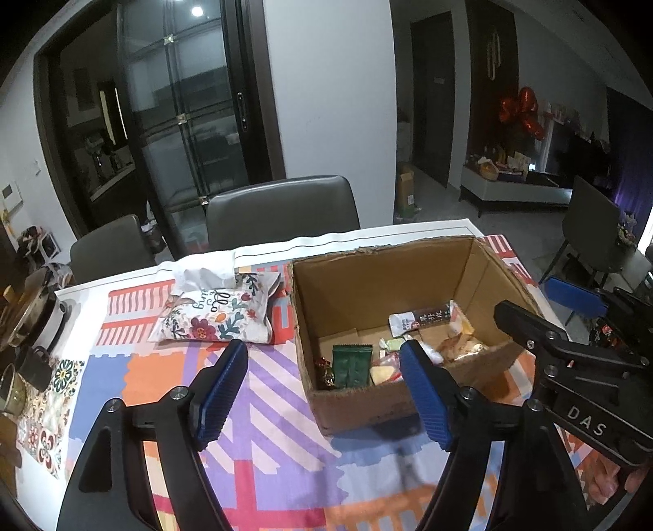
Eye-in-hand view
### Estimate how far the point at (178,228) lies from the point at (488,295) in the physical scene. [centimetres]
166.6 centimetres

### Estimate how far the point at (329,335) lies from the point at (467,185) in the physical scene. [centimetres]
238.1 centimetres

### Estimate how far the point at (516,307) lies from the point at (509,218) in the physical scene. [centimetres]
259.9 centimetres

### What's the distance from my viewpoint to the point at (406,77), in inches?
95.8 inches

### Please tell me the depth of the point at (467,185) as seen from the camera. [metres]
2.026 metres

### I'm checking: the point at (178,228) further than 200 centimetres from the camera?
no

